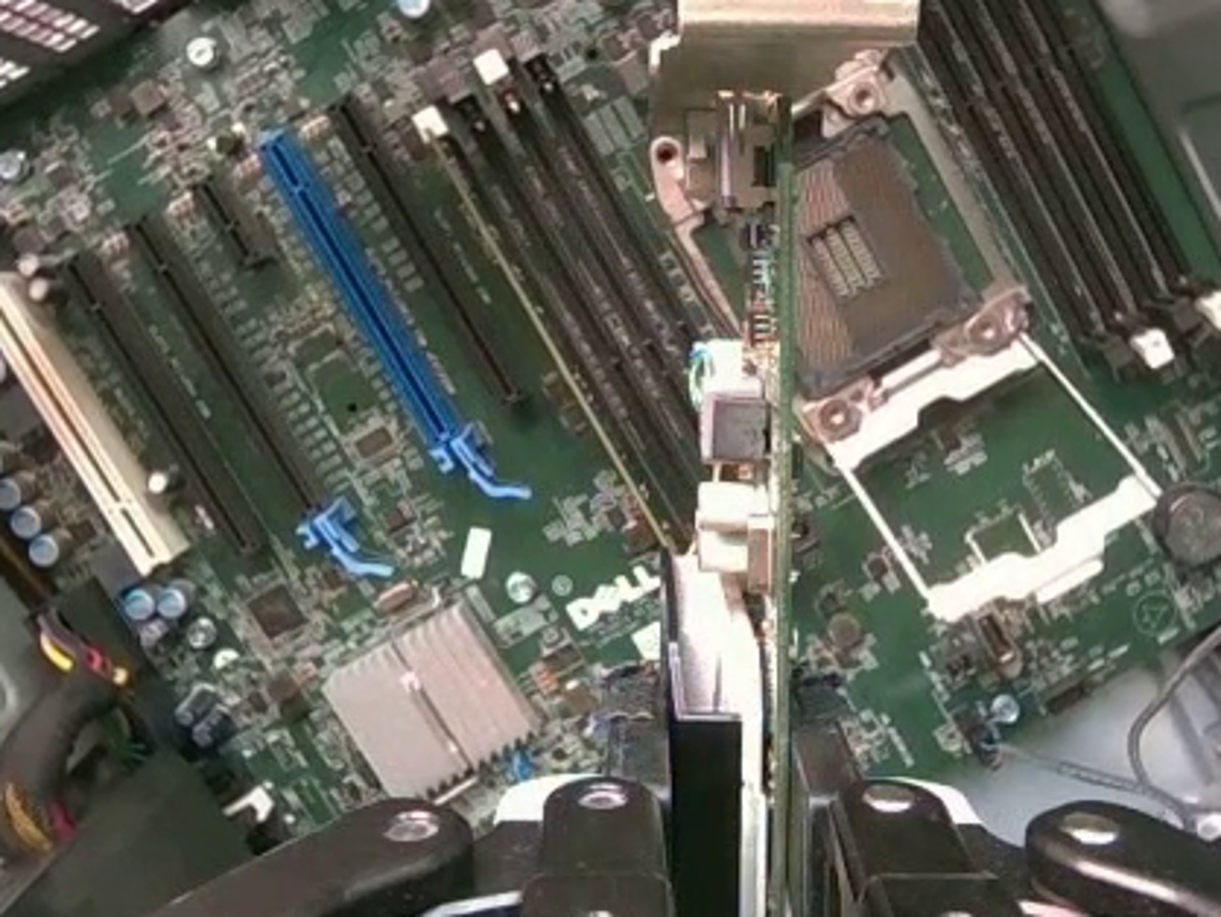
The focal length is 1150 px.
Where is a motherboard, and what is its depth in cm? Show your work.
Position in the image: (331, 305)
Opposite edges: (94, 589), (1131, 83)
Span in the image = √((1131 - 94)² + (589 - 83)²) = 1154 px
Actual span ≈ 31.1 cm
Depth = focal length × actual span / span in the image = 1150 × 31.1 / 1154 = 31.0 cm
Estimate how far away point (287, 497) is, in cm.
31.0
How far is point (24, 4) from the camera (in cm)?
25.3
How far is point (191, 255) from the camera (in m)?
0.30
